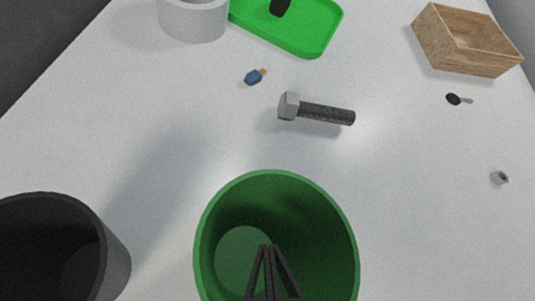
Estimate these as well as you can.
Along the tool axis, the plug seen at 280,2 sits beyond the tool tip by 33.9 cm.
In camera coordinates, the bolt has a depth of 27.2 cm.
The camera sees the plug seen at 254,76 at a depth of 29.5 cm.
To grasp the cup seen at 298,236, the jaws have to slide right.
From the lens, the tray seen at 295,24 is about 37.6 cm away.
Moving straight along its axis, the tool tip reaches the level of the nut after 17.1 cm.
Projected onto the approach axis, the distance from the fingertips to the cup seen at 298,236 comes to 4.9 cm.
For the fingers to line up with the tray seen at 295,24, the hand should shift 6.9 cm to the right.
